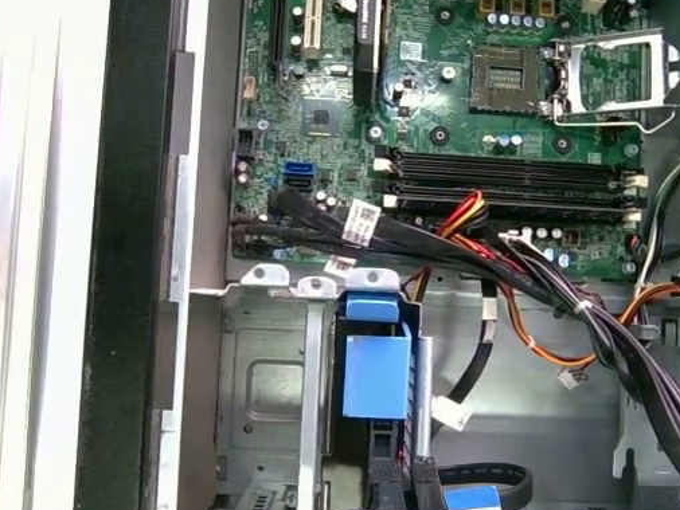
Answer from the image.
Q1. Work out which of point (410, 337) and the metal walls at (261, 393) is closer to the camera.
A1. Point (410, 337)

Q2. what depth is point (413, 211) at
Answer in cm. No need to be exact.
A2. 31 cm

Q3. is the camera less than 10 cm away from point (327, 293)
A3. Nope

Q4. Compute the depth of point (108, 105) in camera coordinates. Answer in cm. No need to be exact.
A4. 16 cm

